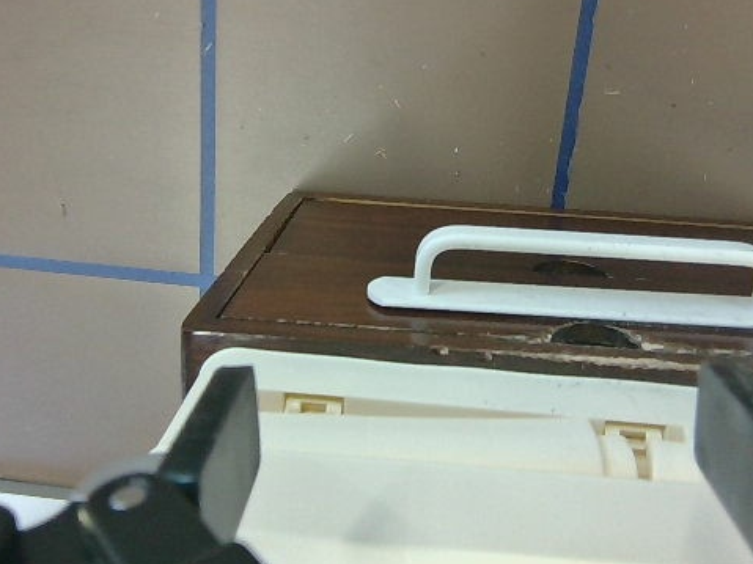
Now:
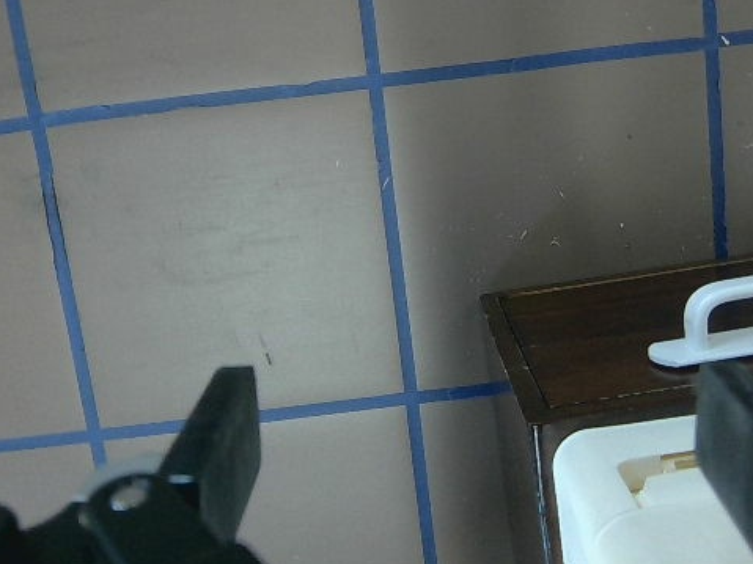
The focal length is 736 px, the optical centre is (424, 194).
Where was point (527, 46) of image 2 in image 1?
out of view
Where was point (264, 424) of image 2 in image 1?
[53, 275]
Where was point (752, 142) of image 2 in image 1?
[617, 88]
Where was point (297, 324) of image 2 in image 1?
[96, 180]
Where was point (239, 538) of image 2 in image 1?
[17, 379]
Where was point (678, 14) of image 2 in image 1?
out of view
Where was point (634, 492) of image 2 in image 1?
hidden
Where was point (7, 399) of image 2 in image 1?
out of view
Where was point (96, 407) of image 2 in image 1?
out of view
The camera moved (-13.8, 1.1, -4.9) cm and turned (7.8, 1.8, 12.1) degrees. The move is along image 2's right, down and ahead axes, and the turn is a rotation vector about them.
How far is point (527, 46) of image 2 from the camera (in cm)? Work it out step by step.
Match in image 1: out of view, so can't triangulate
Estimated depth: about 51.6 cm
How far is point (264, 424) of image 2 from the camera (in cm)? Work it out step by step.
Match in image 1: (53, 275)
Lens distortion: small
With the camera's turn undone = (53, 275) rotated by (-7.8, -1.8, -12.1) degrees = (48, 463)
Shift in x = 48 - 264 = -216 px
Pixels from centre = 48 - 424 = -376 px
Depth = (focal length * move right - pixels from centre * move ahead) / shift = (736 * (-13.8) - (-376) * (-4.9)) / (-216) = (-10156.8 - 1842.4) / (-216) = -11999.2 / (-216) = 55.6 cm
